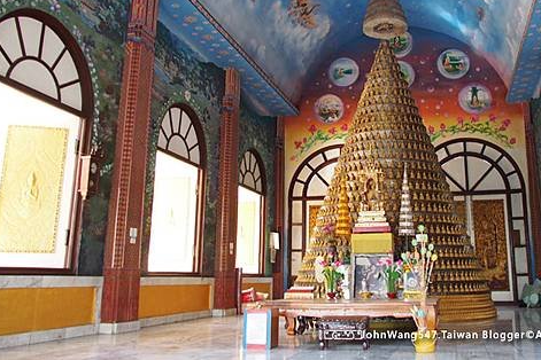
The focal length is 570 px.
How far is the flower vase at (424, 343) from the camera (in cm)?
609.8
